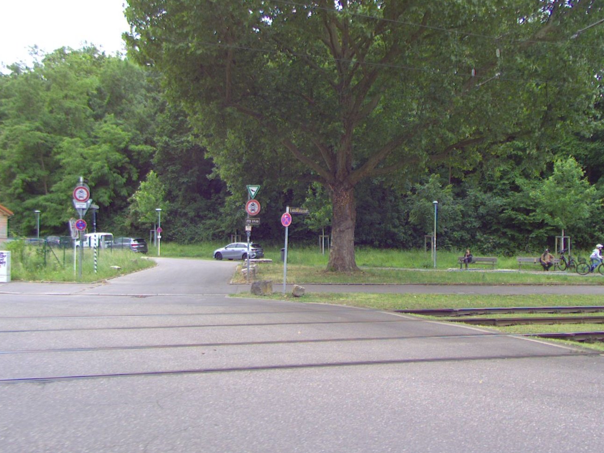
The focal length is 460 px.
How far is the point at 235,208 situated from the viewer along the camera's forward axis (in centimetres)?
3904

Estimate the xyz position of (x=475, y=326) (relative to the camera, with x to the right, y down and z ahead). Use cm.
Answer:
(323, 180, 865)

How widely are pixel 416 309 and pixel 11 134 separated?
64.1 meters

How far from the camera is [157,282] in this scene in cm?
1646

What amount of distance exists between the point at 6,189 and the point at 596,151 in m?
59.6

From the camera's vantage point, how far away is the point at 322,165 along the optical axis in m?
22.0

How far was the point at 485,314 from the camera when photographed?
1065 centimetres

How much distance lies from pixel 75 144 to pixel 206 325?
46.5 m

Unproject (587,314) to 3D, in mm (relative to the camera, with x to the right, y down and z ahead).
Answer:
(6941, 2068, 11453)

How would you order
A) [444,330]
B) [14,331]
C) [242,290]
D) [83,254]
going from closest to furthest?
[14,331]
[444,330]
[242,290]
[83,254]

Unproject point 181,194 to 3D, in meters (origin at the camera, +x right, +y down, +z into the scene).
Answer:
(-12.52, -3.18, 47.15)

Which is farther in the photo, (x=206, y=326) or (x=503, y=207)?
(x=503, y=207)

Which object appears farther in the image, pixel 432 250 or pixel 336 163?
pixel 432 250

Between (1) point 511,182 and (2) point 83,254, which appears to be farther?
(1) point 511,182

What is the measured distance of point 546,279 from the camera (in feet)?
64.2

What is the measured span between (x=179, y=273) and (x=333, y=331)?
13.5 meters

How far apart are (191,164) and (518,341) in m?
51.3

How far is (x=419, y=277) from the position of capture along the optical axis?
61.9 ft

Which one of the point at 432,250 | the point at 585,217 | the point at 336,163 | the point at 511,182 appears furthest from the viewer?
the point at 511,182

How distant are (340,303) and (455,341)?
173 inches

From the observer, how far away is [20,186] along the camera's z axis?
56.1 m

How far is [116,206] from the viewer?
50.5m

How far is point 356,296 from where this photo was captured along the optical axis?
1268 centimetres
